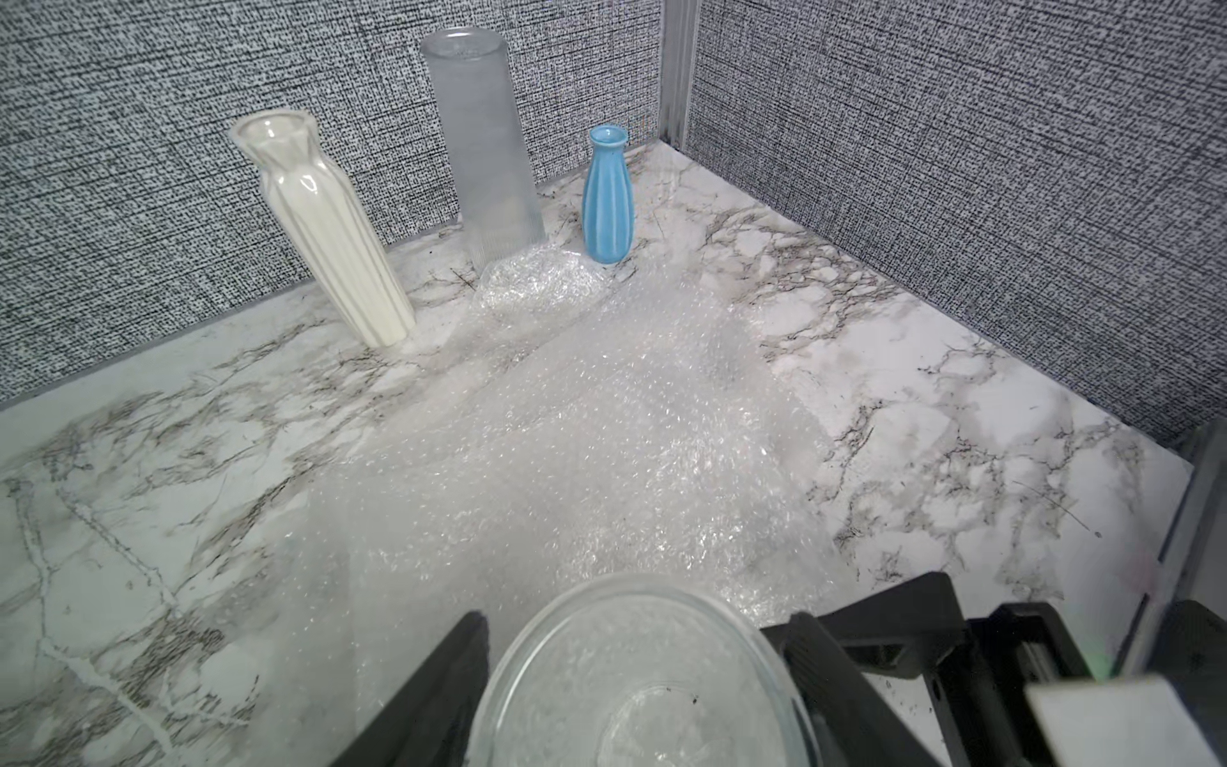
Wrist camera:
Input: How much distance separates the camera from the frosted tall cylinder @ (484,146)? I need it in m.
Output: 0.39 metres
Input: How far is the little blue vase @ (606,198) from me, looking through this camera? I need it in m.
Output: 0.44 metres
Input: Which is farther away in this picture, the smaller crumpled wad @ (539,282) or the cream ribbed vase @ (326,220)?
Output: the smaller crumpled wad
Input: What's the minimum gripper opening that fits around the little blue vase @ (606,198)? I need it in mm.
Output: 52 millimetres
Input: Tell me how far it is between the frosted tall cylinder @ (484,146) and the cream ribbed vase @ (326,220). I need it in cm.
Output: 15 centimetres
